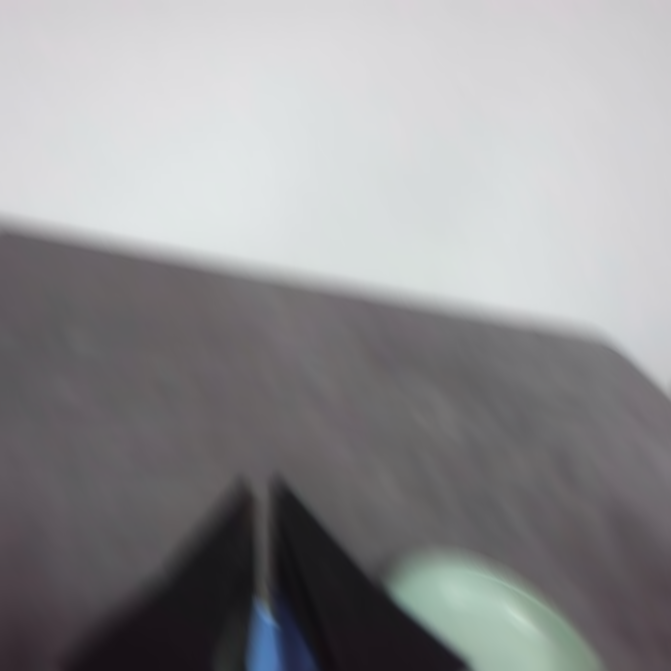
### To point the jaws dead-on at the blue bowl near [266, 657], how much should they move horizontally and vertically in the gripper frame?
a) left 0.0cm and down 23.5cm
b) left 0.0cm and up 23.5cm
a

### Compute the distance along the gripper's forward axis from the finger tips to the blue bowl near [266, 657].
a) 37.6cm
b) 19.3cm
b

